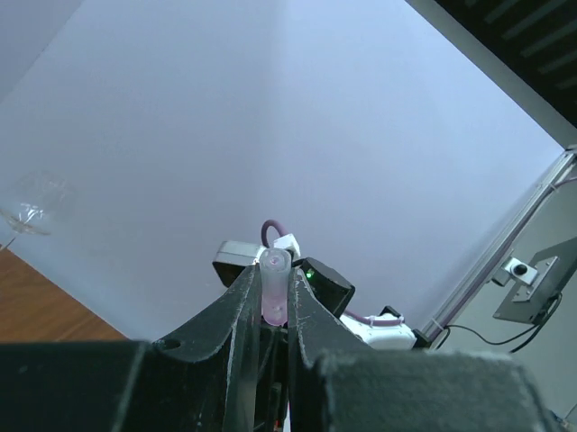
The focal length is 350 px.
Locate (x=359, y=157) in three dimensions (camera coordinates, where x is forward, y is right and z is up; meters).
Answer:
(0.770, 0.142, 0.134)

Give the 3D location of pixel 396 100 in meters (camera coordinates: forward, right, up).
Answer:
(0.767, 0.223, 0.260)

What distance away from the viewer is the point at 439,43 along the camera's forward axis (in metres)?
0.766

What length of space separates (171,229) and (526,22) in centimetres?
238.4

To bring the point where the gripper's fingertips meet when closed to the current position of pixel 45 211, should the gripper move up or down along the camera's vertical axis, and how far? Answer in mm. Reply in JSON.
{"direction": "up", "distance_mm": 37}

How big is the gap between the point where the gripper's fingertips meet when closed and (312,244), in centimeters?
62.9

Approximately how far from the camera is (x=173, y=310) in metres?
0.768

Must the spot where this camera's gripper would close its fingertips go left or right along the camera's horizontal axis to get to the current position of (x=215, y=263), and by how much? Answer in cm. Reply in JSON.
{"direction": "left", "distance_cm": 5.4}

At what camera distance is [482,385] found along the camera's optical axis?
0.032 m

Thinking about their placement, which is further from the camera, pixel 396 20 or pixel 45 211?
pixel 396 20

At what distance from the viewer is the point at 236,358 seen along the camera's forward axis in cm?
7.9

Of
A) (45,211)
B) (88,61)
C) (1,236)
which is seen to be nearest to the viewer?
(45,211)

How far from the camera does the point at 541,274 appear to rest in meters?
0.738

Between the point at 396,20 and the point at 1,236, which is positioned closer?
the point at 1,236

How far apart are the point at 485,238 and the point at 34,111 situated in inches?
40.29

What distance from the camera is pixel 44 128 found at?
0.742 meters

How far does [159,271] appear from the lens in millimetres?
764

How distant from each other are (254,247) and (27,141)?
0.731 metres

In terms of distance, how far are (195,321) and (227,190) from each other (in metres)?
0.688

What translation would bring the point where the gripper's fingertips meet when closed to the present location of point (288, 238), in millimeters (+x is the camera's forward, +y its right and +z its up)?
(156, 3, 8)

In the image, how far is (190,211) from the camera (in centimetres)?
76.1

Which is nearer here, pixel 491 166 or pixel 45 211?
pixel 45 211

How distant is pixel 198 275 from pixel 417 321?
50.0cm

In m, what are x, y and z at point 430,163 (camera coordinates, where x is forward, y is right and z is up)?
(0.776, 0.302, 0.123)

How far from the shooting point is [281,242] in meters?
0.299

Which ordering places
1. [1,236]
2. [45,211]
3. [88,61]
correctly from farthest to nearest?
[88,61] → [1,236] → [45,211]

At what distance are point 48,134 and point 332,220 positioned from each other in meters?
0.637
